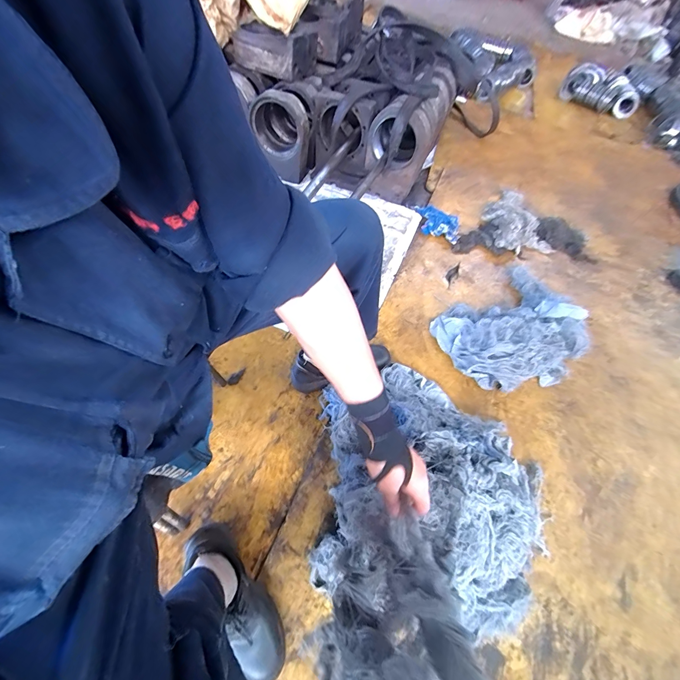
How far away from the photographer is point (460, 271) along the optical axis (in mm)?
1142

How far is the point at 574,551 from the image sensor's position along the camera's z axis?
697 millimetres

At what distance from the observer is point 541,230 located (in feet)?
4.045

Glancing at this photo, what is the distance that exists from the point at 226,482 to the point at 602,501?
865 millimetres

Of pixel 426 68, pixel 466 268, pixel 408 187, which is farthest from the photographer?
pixel 426 68

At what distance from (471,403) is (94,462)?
2.777 feet

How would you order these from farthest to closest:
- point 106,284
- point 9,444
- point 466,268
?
1. point 466,268
2. point 106,284
3. point 9,444

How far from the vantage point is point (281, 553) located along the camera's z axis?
643 millimetres

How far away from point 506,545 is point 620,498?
394 millimetres

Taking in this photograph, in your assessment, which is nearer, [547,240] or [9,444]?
[9,444]

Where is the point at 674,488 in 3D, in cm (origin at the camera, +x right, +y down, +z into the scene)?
(80.0, 35.5, 77.6)

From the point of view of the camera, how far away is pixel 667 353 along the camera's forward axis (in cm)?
99.2

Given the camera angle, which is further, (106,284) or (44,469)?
(106,284)

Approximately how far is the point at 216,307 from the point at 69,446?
10.85 inches

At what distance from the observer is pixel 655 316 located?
1080mm

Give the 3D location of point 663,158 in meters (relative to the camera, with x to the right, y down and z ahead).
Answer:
(1.547, -0.869, 1.551)

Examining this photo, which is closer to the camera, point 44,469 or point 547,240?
point 44,469

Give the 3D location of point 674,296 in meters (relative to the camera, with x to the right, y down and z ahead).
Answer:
(1.161, -0.152, 1.126)

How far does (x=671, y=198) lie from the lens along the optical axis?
55.62 inches

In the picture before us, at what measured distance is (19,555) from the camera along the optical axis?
0.535ft

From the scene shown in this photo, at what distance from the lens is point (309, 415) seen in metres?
0.810

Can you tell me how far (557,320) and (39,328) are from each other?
1072 mm

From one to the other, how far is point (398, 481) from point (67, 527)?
308mm
